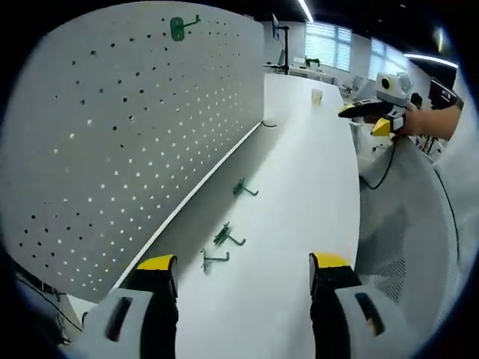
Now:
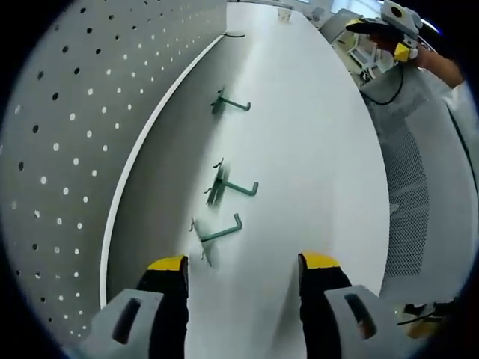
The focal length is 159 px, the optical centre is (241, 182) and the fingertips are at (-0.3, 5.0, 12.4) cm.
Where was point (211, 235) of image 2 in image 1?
[210, 257]
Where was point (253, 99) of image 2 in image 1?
[264, 186]
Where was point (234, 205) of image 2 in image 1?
[229, 248]
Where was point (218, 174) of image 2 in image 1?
[224, 229]
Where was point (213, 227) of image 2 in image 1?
[212, 254]
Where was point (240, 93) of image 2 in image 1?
[255, 182]
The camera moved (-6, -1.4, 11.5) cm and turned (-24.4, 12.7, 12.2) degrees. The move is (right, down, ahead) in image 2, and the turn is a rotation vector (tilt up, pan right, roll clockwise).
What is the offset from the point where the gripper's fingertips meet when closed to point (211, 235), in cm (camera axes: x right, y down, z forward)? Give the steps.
Same point in image 1: (210, 257)
Lens distortion: too large to triangulate
Depth ≈ 13.4 cm
Right of the camera ≈ -2.7 cm
Down from the camera ≈ 4.7 cm
From the fingertips = (right, down, depth) - fingertips = (-2.7, 4.7, 13.4) - (-0.3, 5.0, 12.4) = (-2.4, -0.3, 1.0) cm
Between the fingers? maybe
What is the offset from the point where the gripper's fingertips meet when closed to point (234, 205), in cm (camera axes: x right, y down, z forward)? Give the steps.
Same point in image 1: (229, 248)
Lens distortion: small
Corrected for the turn = (229, 248) rotated by (24.4, -12.7, -12.2) degrees = (201, 183)
Disparity in x = 201 - 234 = -33 px
Pixels from centre = 201 - 241 = -40 px
Depth = (focal length · move right - pixels from centre · move ahead) / disparity = (159 · (-6) - (-40) · 11.5) / (-33) = (-954 - (-460)) / (-33) = -494 / (-33) = 15.0 cm
Right of the camera = (x - centre x) · depth / focal length = (234 - 241) · 15.0 / 159 = -0.7 cm
Down from the camera = (y - centre y) · depth / focal length = (205 - 182) · 15.0 / 159 = 2.2 cm
From the fingertips = (right, down, depth) - fingertips = (-0.7, 2.2, 15.0) - (-0.3, 5.0, 12.4) = (-0.4, -2.8, 2.6) cm
Between the fingers? no
